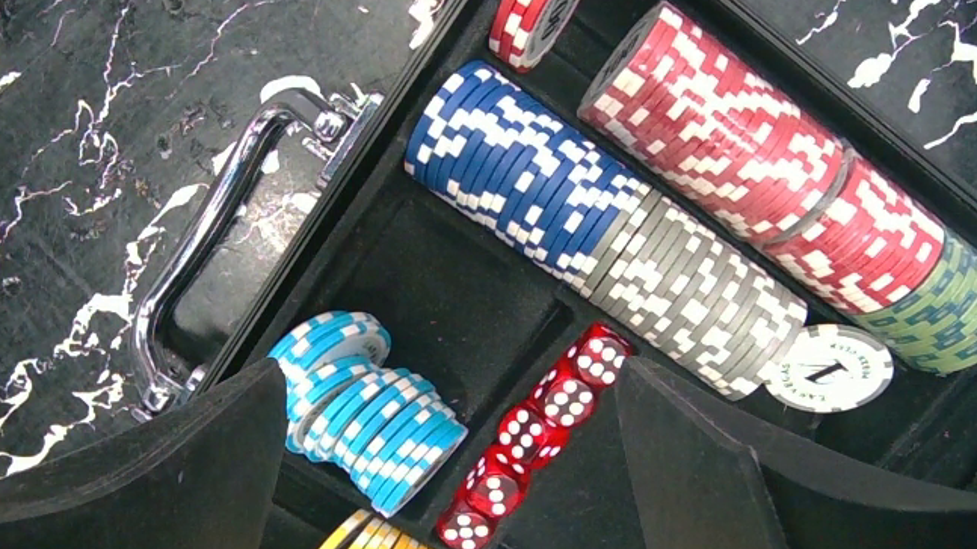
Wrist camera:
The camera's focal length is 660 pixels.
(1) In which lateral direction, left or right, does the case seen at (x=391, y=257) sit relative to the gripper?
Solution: Left.
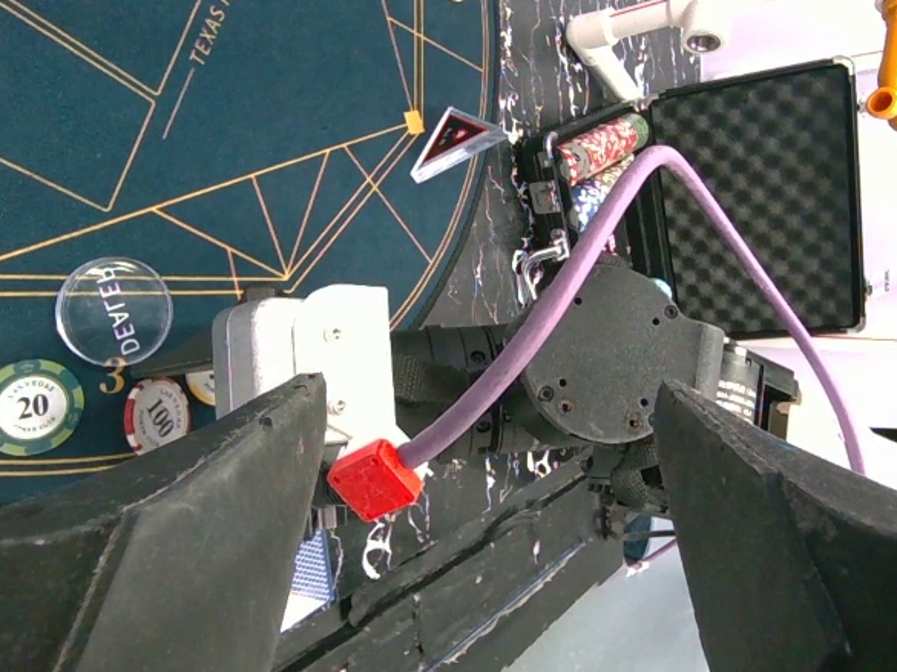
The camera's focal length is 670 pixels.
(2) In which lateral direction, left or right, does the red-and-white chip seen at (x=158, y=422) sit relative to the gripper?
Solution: Left.
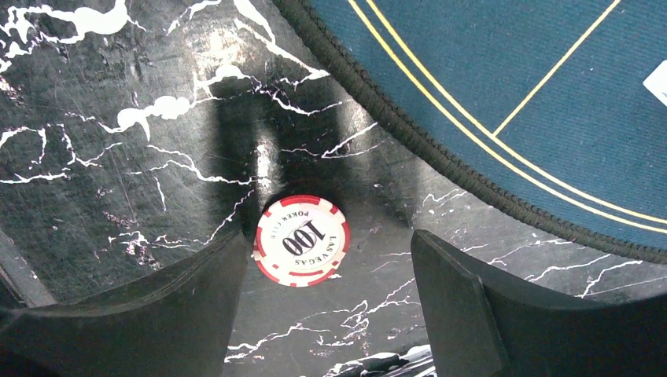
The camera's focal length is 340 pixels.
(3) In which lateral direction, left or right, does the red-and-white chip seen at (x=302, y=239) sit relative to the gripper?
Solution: Left.
